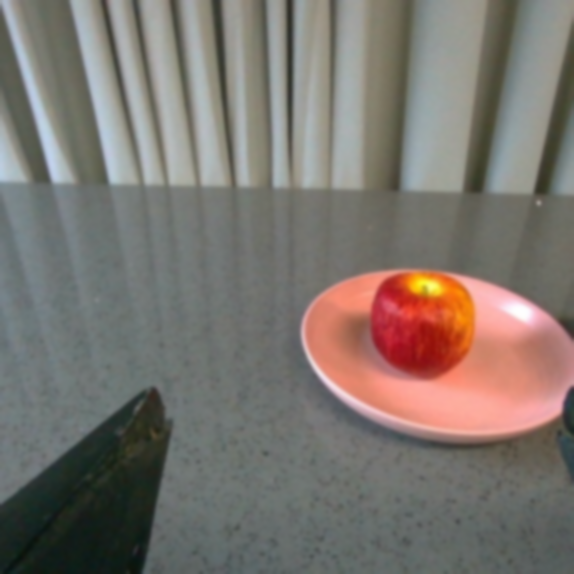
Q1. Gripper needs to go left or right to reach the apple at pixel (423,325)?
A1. Right

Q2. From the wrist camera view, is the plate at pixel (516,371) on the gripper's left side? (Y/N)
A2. N

